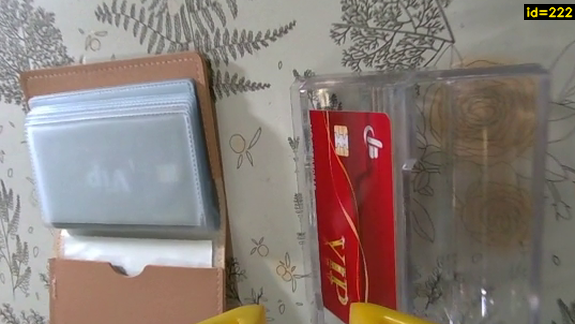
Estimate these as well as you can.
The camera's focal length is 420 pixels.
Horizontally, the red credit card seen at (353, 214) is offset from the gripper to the right.
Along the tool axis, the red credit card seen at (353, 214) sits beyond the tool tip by 58 millimeters.
